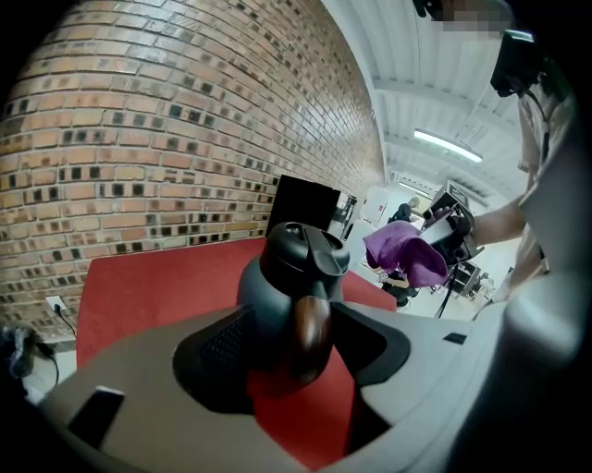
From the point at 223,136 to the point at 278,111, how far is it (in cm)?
35.1

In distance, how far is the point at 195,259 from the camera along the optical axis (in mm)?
349

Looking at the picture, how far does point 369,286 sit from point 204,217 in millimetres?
796

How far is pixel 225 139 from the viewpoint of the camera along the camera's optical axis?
0.513 metres

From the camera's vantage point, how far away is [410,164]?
3535 mm

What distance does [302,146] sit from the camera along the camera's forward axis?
2.872ft

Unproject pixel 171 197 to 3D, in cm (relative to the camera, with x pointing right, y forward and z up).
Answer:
(-48.8, 45.5, 13.9)

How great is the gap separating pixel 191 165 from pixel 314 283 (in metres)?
0.636

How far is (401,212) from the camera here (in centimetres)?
251.8

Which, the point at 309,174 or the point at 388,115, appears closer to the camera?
the point at 309,174

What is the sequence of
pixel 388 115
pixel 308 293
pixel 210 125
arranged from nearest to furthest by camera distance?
pixel 308 293, pixel 210 125, pixel 388 115

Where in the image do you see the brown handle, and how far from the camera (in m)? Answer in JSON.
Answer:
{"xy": [312, 330], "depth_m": 0.084}

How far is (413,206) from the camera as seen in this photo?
243.8cm

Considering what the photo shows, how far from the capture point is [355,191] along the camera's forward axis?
2.276 m

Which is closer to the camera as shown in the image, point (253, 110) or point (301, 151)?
point (253, 110)

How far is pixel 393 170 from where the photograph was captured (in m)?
4.260

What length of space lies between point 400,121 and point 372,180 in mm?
1474

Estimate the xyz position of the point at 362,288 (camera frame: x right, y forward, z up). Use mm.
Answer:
(266, 471, -218)
